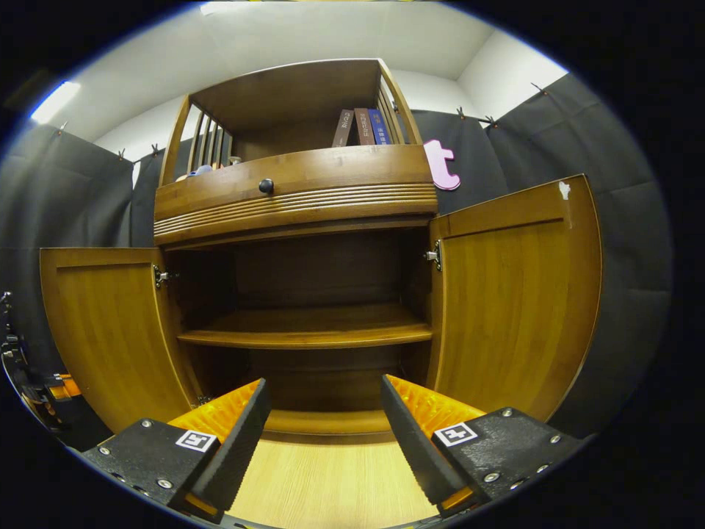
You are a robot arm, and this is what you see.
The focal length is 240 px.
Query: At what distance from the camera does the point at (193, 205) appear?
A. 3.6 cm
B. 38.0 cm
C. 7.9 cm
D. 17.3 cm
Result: B
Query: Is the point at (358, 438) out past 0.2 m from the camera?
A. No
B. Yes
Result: B
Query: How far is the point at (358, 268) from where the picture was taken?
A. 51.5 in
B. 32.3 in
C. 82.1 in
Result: B
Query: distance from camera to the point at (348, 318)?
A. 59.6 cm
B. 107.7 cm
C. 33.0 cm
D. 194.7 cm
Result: A
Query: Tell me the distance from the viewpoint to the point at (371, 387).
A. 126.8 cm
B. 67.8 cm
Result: B
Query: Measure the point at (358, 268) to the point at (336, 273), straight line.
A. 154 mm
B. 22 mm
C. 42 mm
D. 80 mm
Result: D
